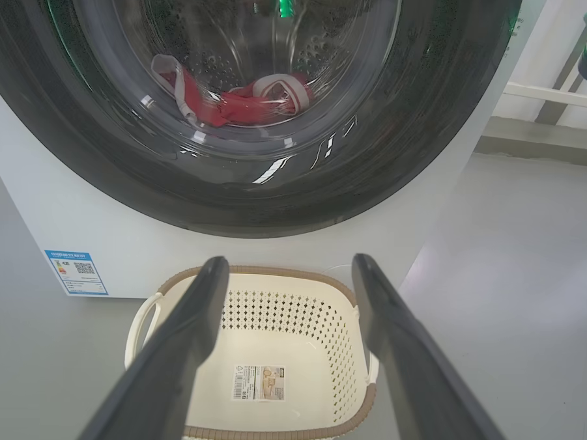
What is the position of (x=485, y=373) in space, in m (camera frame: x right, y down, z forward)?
(0.351, 0.281, 0.558)

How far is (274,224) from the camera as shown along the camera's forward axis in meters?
0.41

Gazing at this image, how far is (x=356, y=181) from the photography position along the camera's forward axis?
37.5cm

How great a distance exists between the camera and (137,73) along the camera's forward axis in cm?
38.0

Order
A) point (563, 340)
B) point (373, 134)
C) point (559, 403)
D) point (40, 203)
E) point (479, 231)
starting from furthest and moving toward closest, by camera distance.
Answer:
point (479, 231)
point (563, 340)
point (559, 403)
point (40, 203)
point (373, 134)

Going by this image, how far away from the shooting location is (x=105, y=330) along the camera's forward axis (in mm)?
534

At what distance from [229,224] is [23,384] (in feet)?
1.35

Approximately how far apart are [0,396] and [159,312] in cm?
28.3

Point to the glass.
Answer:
(238, 51)

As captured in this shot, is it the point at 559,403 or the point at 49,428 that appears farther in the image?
the point at 559,403

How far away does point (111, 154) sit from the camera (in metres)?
0.35

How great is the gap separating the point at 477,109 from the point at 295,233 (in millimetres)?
263

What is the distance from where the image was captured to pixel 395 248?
51.3 cm

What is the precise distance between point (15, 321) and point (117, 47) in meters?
0.50

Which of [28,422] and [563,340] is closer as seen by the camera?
[28,422]

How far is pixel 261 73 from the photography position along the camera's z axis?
17.60 inches

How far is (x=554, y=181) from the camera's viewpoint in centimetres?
120.9

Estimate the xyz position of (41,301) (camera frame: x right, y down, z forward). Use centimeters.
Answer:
(-46.2, 15.0, 56.0)
